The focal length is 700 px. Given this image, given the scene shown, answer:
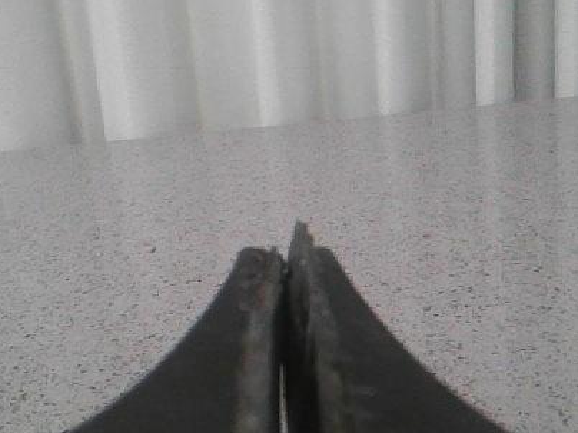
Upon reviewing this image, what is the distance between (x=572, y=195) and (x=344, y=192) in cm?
15.9

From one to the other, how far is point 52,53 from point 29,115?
7.2 centimetres

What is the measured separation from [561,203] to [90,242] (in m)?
0.317

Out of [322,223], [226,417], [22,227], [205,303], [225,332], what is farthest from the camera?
[22,227]

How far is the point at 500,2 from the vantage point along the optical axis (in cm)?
71.9

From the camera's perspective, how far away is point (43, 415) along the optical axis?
308 mm

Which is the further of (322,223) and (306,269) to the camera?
(322,223)

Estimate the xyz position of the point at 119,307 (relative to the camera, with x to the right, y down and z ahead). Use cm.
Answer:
(-9.2, 4.9, 39.1)

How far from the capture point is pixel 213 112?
767mm

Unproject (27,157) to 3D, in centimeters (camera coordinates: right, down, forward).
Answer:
(-27.1, -6.1, 72.8)

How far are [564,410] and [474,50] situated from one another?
1.777 feet

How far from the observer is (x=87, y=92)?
0.755m

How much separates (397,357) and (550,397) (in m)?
0.226

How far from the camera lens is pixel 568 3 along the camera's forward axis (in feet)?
2.388

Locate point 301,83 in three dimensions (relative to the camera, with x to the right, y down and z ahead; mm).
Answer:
(13, -145, 753)

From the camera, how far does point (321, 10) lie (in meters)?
0.732

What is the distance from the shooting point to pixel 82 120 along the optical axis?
77.0cm

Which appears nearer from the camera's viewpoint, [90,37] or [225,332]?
[225,332]

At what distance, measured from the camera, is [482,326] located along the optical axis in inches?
13.31

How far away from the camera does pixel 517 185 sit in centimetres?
51.0

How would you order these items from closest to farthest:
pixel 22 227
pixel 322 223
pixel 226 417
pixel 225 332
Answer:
pixel 226 417
pixel 225 332
pixel 322 223
pixel 22 227

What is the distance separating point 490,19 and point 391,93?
12.8cm
